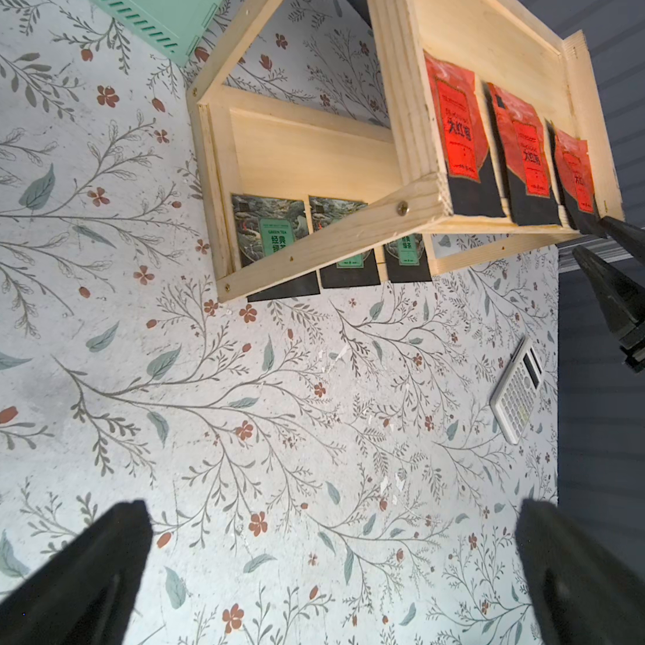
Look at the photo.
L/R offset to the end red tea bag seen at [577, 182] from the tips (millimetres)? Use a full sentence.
Compared with the fingertips, the end red tea bag seen at [577, 182] sits off to the side by 212 mm to the right.

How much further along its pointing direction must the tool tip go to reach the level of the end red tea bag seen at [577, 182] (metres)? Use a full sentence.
Along where the gripper points, the separation between its tips and the end red tea bag seen at [577, 182] is 0.276 m.

